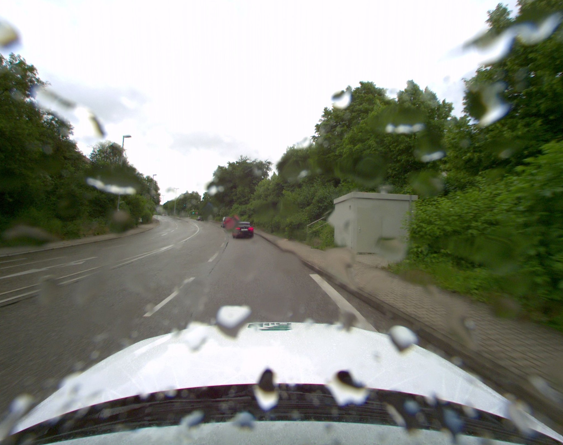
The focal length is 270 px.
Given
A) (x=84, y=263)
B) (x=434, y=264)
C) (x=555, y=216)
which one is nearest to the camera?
(x=555, y=216)

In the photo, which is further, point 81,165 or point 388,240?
point 81,165

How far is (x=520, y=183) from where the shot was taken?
13.1 feet

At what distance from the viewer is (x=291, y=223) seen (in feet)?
68.3

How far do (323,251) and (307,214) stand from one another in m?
8.31

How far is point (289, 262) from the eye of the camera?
9909 millimetres

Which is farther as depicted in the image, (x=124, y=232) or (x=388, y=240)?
(x=124, y=232)

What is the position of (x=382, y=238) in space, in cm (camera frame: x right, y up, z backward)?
(449, -74, -1227)

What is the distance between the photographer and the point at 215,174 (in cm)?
7539

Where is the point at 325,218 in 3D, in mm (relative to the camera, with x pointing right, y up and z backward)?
(3192, 271, -20095)

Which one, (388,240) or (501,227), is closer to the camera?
(501,227)

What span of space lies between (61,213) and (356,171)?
2257 cm

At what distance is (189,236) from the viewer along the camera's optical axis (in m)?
25.4

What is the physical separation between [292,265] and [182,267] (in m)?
3.81

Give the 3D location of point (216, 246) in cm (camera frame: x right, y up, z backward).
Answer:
(-399, -147, -1592)

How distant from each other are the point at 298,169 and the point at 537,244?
110 feet

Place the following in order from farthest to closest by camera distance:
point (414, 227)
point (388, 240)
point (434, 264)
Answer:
1. point (388, 240)
2. point (414, 227)
3. point (434, 264)

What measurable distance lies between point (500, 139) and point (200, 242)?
58.8 ft

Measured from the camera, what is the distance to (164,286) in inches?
246

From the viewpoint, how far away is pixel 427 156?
19.7m

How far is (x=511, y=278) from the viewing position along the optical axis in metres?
4.30

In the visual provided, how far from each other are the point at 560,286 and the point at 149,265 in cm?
1024

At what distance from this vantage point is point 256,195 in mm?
59373
